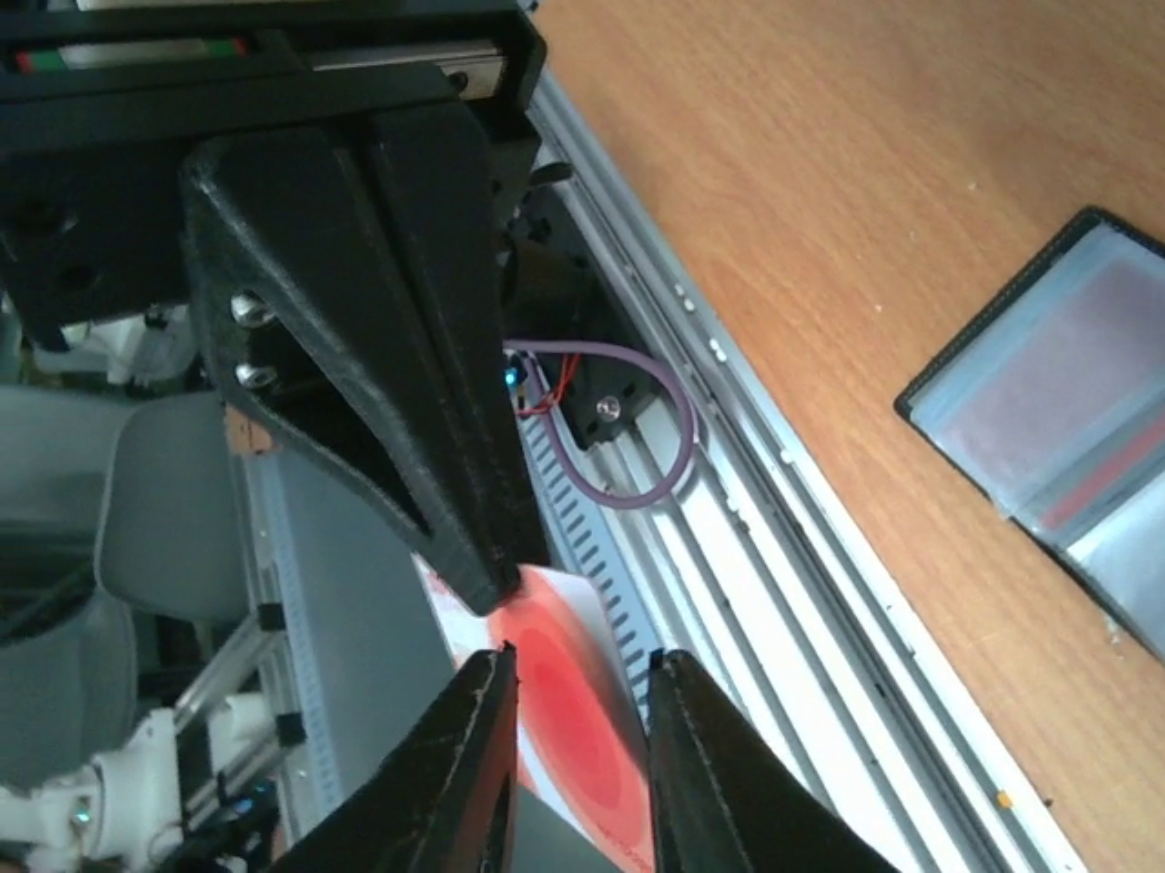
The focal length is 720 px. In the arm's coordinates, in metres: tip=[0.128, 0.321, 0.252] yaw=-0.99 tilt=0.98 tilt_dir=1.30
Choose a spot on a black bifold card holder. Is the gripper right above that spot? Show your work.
Black bifold card holder: pixel (1042, 401)
Where the gripper would land: (613, 680)
Offset right in the picture ≈ 0.014 m
Offset up in the picture ≈ 0.079 m
Picture right, in the arm's axes = (cos(yaw), sin(yaw)) = (cos(-0.99), sin(-0.99)) = (0.549, -0.836)
Picture up, in the arm's axes = (-sin(yaw), cos(yaw)) = (0.836, 0.549)
Move = offset right × picture right + offset up × picture up = 0.014 × (0.549, -0.836) + 0.079 × (0.836, 0.549) = (0.074, 0.032) m
Target = tip + move = (0.128, 0.321) + (0.074, 0.032) = (0.202, 0.353) m
Length of the move = √(0.074² + 0.032²) = 0.081 m
Lined up (within 0.02 m)? 0.081 ≥ 0.02, so no
